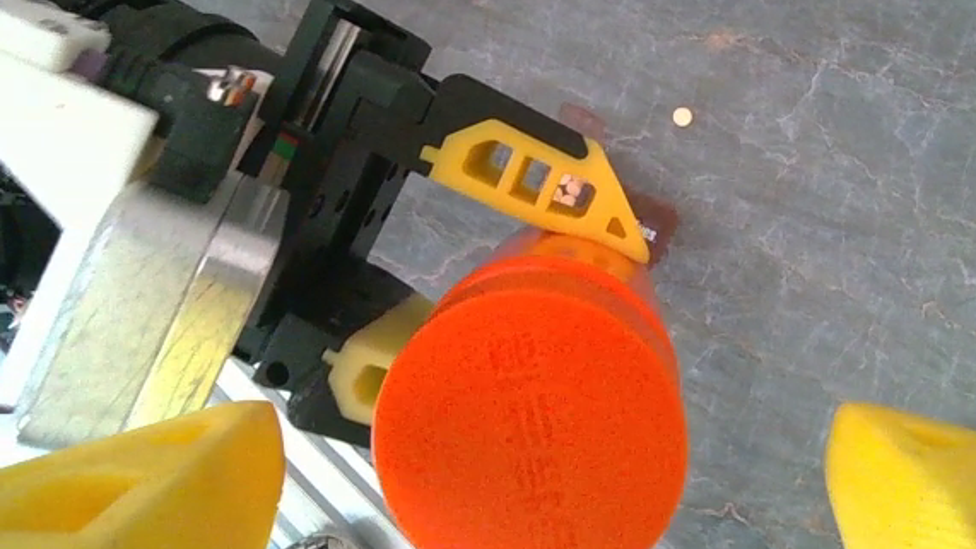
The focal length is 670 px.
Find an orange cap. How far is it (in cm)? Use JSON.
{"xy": [530, 431], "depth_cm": 10.4}
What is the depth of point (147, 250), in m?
0.093
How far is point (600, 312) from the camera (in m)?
0.103
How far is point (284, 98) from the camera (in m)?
0.154
